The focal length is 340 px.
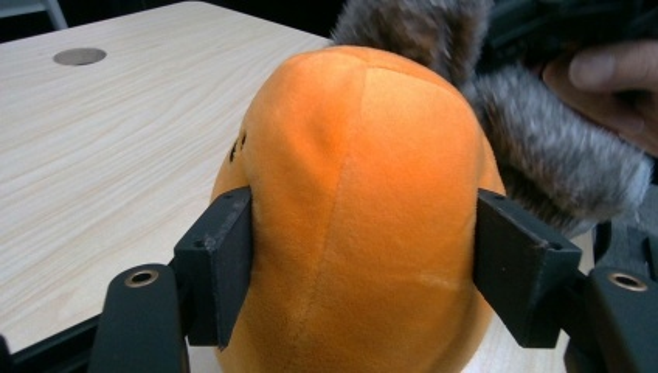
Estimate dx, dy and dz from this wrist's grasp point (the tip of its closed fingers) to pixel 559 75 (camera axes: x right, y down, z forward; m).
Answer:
(0.093, -0.057, 0.036)

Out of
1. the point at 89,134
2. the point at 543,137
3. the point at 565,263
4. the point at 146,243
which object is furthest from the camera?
the point at 89,134

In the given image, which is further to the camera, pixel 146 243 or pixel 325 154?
pixel 146 243

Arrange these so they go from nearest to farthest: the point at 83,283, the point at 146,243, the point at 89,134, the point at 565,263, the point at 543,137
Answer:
the point at 565,263 → the point at 543,137 → the point at 83,283 → the point at 146,243 → the point at 89,134

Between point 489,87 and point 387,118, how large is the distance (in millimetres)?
79

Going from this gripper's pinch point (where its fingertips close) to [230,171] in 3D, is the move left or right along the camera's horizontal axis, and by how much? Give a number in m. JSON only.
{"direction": "left", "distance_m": 0.038}

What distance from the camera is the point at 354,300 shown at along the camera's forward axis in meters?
0.074

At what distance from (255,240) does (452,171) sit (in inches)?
2.02

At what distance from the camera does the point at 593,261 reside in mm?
235

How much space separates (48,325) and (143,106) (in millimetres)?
207

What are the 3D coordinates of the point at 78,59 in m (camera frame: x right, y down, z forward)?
(-0.273, -0.138, 0.363)

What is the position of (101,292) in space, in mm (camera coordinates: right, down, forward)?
(-120, 56, 177)

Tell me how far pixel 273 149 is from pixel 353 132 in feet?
0.065

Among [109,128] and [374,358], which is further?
[109,128]

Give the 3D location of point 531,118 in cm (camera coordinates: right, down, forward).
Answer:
(7.9, -2.7, 13.1)

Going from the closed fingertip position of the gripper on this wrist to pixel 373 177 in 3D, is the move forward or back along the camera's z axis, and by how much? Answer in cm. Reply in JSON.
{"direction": "back", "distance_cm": 3.7}

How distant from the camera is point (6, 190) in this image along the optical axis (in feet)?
0.723

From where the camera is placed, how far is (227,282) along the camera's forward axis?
0.070 meters

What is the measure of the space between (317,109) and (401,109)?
0.065ft

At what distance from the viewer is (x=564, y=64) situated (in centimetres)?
14.8

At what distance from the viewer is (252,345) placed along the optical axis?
0.082 meters

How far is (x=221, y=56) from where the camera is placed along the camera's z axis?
0.404 metres

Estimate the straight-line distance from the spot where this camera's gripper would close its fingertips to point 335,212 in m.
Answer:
0.039

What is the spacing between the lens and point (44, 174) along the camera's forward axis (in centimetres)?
23.4

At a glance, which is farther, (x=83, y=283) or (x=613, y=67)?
(x=83, y=283)

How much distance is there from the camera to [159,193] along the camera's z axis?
233 millimetres

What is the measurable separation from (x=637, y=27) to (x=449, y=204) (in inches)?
4.78
